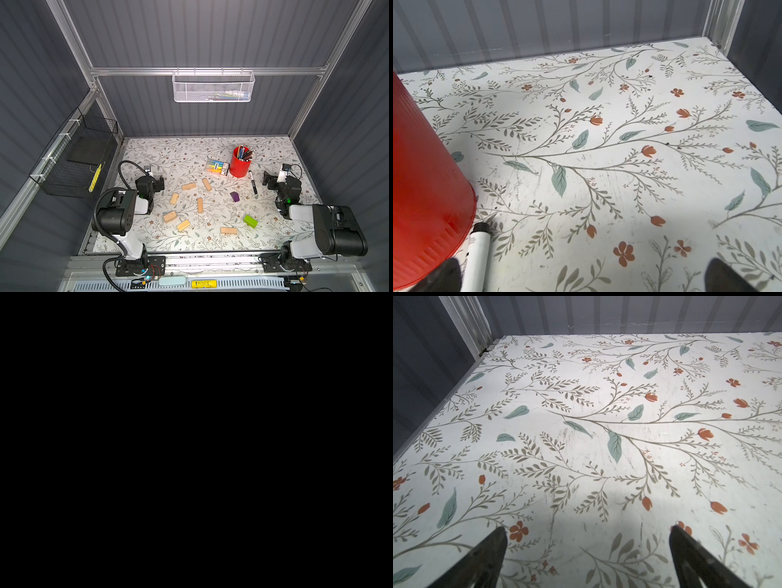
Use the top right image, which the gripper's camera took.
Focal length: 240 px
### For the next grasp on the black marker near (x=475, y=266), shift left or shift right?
Left

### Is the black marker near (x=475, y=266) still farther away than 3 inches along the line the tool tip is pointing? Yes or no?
No

